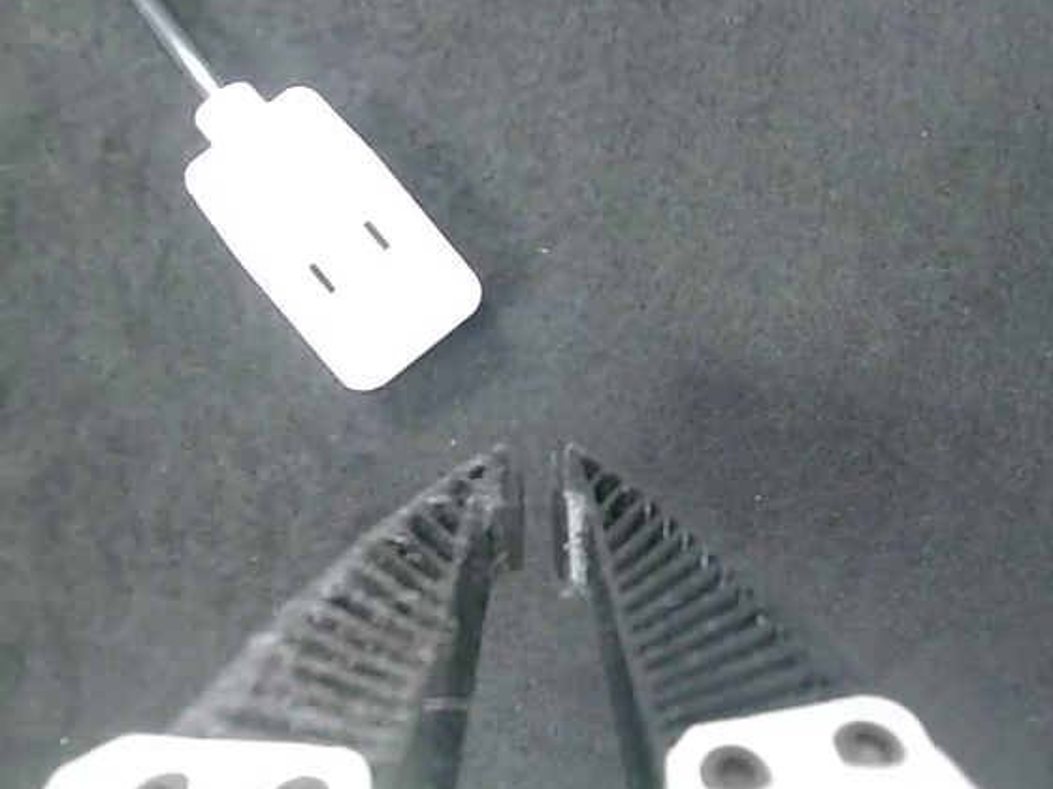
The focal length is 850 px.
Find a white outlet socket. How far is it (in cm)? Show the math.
Position in the image: (330, 264)
Edges: (190, 193), (314, 91)
Apparent size = sqrt((314 - 190)**2 + (193 - 91)**2) = 161 px
Physical size ~ 2.8 cm
Distance = focal length * physical size / apparent size = 850 * 2.8 / 161 = 14.8 cm
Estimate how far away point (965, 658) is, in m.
0.188
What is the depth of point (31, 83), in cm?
16.2
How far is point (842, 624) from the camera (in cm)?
18.4
